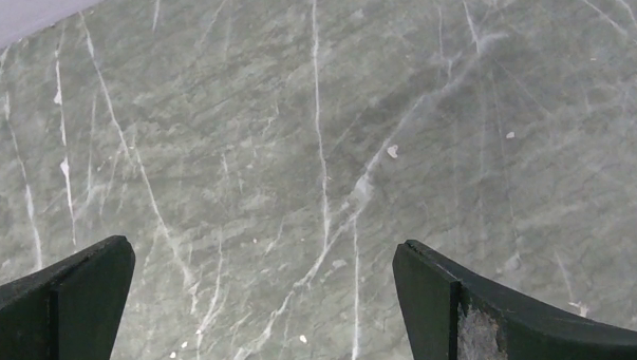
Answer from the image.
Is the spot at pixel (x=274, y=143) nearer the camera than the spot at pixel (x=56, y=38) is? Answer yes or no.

yes

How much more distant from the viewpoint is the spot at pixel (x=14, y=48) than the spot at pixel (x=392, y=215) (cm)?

12.8 cm

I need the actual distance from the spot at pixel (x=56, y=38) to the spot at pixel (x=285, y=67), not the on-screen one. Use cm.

24.4 cm

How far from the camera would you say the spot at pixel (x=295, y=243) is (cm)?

31.7 cm

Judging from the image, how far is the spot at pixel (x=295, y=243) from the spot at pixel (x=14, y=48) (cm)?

36.2 cm

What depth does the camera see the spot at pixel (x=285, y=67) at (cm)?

36.7 cm

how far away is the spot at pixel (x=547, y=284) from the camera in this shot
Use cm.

28.0 cm

